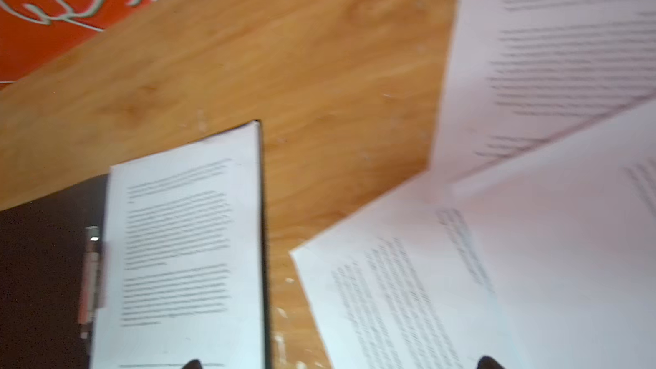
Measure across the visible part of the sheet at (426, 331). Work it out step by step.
Actual span ≈ 12.6 cm
Edge pixels: (332, 366), (495, 307)
Span in the image = sqrt((495 - 332)^2 + (366 - 307)^2) = 173 px
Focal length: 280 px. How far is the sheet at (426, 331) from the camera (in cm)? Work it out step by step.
Distance = focal length * actual span / span in the image = 280 * 12.6 / 173 = 20.4 cm
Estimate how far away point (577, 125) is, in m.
0.19
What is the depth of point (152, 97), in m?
0.36
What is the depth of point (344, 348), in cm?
21.8
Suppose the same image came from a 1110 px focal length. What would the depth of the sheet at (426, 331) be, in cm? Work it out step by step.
Distance = focal length * actual span / span in the image = 1110 * 12.6 / 173 = 80.8 cm
